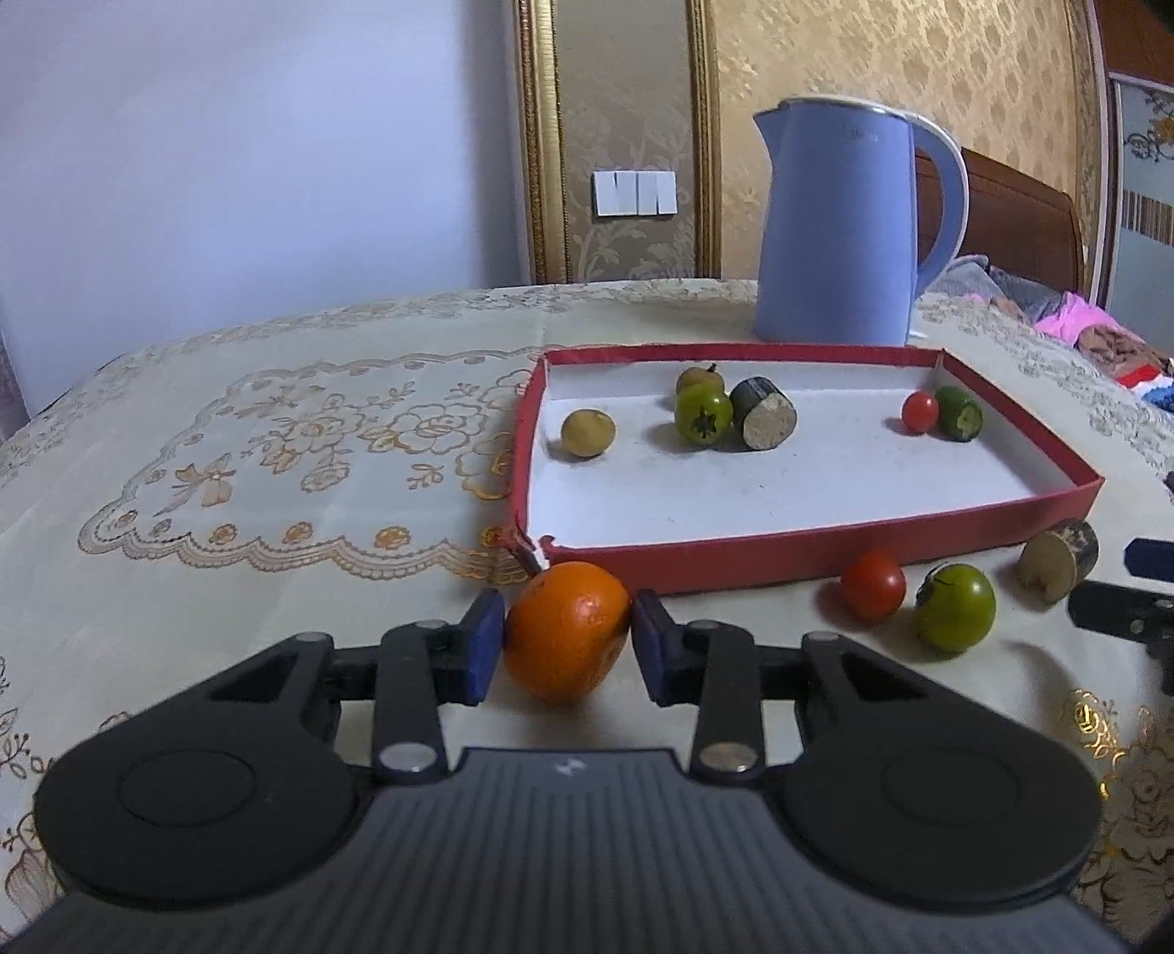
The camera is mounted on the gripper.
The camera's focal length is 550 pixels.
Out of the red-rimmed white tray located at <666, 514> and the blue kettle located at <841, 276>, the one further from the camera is the blue kettle.
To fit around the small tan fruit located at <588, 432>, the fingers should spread 1 inch.
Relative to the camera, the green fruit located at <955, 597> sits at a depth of 6 inches.
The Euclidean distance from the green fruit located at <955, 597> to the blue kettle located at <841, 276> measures 13 inches.
